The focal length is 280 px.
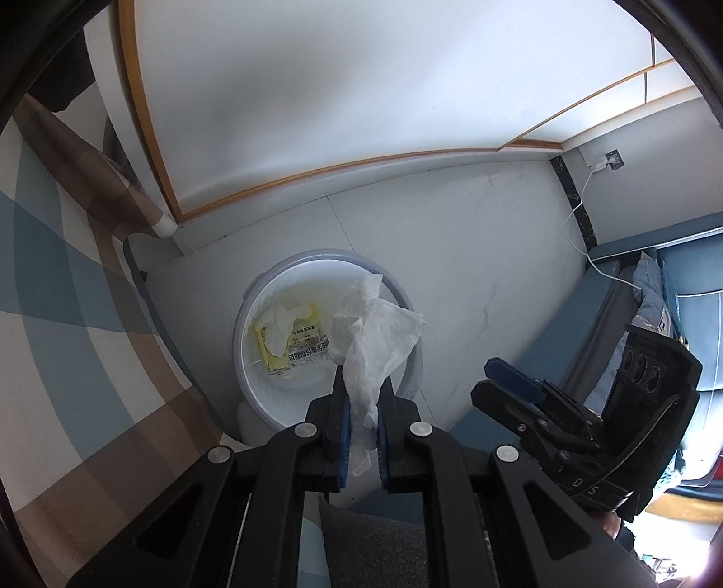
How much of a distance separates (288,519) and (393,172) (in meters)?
0.615

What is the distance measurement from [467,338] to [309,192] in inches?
19.19

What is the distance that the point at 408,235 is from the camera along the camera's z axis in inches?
23.97

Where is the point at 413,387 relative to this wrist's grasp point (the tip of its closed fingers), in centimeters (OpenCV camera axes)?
(6.0, 5.4, 17.0)

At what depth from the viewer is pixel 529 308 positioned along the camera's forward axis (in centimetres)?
76.8

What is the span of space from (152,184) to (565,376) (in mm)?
728

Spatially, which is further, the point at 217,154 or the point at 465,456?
the point at 217,154

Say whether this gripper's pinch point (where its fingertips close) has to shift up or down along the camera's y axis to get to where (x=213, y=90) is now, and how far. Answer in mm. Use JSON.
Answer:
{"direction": "up", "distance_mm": 203}

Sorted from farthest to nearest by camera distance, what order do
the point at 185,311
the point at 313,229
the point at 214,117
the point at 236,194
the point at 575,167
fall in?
the point at 575,167 > the point at 313,229 > the point at 185,311 > the point at 236,194 > the point at 214,117

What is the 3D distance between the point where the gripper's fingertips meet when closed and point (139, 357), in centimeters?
16.4

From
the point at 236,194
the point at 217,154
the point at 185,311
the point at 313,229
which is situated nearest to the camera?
the point at 217,154

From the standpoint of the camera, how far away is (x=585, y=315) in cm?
63.2

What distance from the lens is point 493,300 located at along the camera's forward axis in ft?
2.287

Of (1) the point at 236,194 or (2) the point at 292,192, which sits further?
(2) the point at 292,192

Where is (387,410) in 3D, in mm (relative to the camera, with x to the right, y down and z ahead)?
(8, 32, 81)

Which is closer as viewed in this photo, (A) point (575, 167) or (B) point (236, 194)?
(B) point (236, 194)

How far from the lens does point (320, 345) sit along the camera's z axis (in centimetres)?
46.2

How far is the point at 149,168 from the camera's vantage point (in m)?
0.178

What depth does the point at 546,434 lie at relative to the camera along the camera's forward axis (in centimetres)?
11.4

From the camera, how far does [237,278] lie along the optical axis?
0.461 meters

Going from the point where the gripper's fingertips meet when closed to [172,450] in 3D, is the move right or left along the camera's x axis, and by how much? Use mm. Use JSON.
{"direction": "left", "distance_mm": 115}

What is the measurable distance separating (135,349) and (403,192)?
615mm

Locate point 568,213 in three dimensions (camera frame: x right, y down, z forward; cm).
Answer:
(100.4, -45.5, 100.8)

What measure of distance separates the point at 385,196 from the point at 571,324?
2.111 ft

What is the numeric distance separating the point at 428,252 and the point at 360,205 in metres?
0.191

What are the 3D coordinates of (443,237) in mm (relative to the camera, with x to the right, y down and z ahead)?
(204, -174, 648)

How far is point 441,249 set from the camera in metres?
0.642
